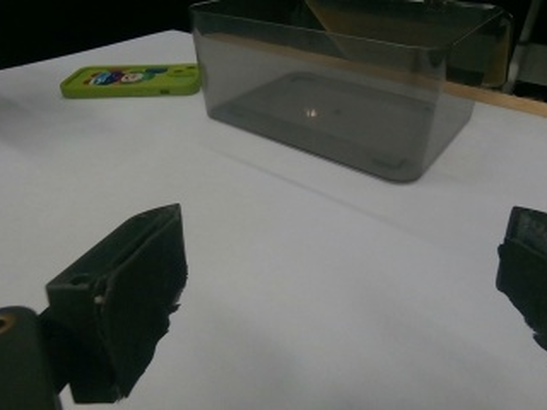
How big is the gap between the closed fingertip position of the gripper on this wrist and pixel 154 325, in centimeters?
5.6

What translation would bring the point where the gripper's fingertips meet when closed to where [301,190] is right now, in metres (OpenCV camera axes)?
(0.003, -0.019, 0.160)

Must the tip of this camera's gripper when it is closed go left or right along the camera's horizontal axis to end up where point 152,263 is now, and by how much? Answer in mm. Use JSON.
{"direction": "left", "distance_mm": 42}

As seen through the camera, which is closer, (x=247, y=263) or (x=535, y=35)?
(x=247, y=263)

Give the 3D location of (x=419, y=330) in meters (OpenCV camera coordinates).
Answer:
(0.071, 0.061, 0.175)

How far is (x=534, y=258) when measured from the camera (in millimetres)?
74

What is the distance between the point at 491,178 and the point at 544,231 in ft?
0.752

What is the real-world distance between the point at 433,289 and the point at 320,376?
0.079 meters

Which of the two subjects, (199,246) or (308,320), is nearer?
(308,320)

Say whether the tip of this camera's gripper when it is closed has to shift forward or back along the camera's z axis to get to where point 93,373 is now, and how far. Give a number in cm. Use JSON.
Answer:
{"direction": "back", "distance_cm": 4.4}

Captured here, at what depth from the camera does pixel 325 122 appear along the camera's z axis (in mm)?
281

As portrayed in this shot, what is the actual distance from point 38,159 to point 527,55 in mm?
1638

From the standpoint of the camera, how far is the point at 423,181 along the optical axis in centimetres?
27.2

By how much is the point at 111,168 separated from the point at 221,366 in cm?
20.2

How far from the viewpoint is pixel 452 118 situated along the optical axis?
0.926 feet

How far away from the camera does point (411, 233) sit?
0.228 metres

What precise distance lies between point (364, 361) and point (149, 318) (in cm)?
12.1

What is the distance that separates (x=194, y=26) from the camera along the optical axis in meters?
0.319

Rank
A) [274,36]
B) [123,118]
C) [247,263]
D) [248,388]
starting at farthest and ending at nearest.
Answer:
[123,118]
[274,36]
[247,263]
[248,388]

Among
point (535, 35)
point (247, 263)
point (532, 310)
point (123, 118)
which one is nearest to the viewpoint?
point (532, 310)

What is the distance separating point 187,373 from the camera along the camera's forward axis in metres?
0.168

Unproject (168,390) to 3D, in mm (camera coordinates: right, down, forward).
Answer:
(-45, 80, 162)

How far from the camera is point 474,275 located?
198 millimetres

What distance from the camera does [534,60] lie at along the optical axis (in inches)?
52.55

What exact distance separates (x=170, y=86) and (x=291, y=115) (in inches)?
7.39

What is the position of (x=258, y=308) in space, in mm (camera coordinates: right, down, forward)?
(-7, 53, 192)

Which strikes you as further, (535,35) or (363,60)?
(535,35)
